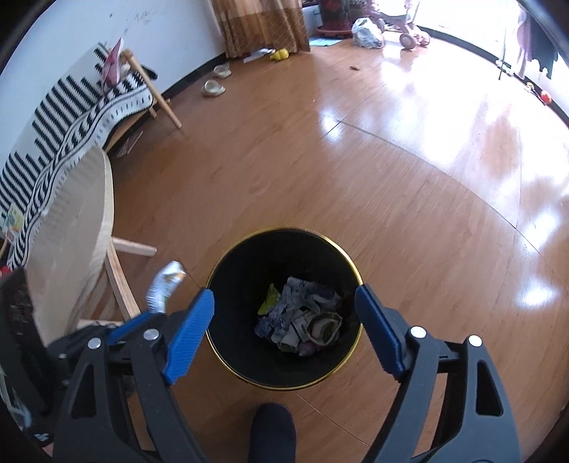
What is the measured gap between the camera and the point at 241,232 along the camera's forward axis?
0.702 metres

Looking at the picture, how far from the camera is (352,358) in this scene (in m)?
0.473

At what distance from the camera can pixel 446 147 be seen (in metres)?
0.664

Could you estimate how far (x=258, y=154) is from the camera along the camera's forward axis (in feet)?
2.775

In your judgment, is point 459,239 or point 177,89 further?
point 177,89

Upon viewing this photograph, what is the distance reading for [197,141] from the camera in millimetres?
1006

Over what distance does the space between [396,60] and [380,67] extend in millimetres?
252

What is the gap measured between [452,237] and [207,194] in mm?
884

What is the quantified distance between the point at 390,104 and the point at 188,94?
152.7 centimetres

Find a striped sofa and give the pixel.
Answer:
(71, 117)

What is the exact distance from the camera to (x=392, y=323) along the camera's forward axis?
3.06 inches

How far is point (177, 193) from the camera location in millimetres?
865

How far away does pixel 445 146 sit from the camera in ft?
2.189

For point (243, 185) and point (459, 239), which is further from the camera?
point (243, 185)

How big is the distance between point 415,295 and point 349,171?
45.5 centimetres

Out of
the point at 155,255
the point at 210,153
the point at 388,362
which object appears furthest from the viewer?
the point at 210,153

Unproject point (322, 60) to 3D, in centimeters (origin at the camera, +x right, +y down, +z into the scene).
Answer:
(25.9, -122.5, 117.5)

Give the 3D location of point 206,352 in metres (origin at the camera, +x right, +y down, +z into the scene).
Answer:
(-0.238, 0.354, 0.553)
